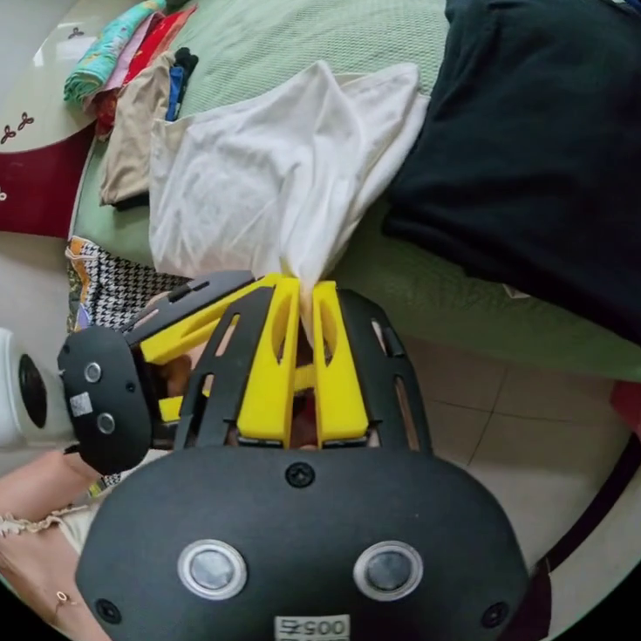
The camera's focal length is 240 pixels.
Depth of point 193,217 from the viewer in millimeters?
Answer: approx. 339 mm
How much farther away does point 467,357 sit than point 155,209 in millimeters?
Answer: approx. 228 mm
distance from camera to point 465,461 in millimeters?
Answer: approx. 614 mm
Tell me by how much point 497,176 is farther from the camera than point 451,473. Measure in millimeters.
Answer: approx. 68 mm
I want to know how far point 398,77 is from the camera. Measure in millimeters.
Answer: approx. 155 mm
